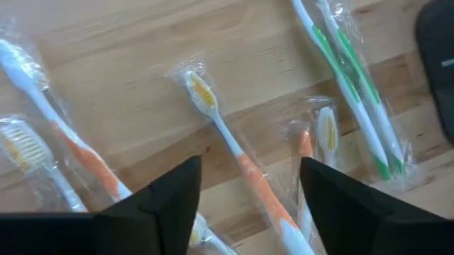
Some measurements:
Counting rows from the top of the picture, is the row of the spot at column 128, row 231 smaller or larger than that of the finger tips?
The row number is larger for the spot at column 128, row 231.

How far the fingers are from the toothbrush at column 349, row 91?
Distance from the fingertips to the toothbrush at column 349, row 91: 0.110 m.

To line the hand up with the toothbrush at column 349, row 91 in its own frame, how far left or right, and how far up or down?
Move 0.079 m to the right and 0.024 m up.

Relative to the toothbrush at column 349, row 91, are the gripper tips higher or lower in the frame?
In the frame, the gripper tips appear lower than the toothbrush at column 349, row 91.

